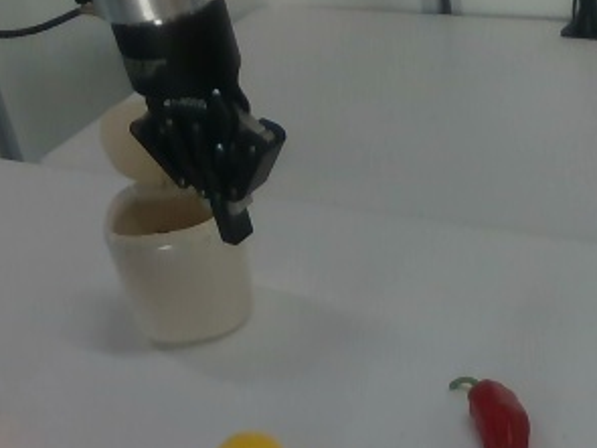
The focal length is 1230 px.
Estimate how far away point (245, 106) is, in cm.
81.5
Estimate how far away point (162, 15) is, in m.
0.756
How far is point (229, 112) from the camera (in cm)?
80.5
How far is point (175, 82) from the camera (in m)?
0.785
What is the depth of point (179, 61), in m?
0.778
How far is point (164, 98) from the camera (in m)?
0.792
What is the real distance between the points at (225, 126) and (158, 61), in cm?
6.2
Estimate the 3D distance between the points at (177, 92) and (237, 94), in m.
0.042
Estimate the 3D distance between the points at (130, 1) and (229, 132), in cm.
11.0
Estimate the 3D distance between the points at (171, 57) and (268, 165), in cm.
10.3
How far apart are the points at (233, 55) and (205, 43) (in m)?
0.028
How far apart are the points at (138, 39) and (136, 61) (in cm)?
1.7
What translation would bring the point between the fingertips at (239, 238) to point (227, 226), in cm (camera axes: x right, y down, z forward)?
-0.6, -0.8, -1.9
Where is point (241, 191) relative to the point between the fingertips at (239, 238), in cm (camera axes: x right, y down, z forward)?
0.9, -3.0, -5.1
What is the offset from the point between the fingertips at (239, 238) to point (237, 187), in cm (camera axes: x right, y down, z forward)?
0.6, -3.3, -5.2
